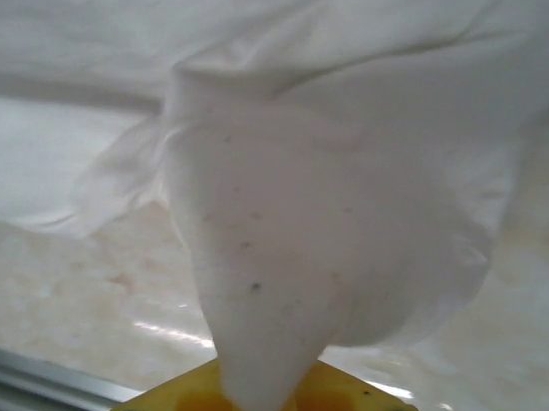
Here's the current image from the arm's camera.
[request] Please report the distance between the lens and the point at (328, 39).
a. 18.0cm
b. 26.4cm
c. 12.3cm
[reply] b
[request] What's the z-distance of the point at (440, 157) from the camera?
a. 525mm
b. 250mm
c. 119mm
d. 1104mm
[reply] b
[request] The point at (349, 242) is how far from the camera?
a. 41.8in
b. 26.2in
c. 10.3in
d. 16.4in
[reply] c
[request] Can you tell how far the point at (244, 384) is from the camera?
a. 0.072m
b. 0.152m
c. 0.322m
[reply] a
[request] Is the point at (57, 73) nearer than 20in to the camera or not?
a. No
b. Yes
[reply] b
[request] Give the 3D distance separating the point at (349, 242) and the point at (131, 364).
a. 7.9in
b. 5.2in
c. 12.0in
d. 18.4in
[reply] a
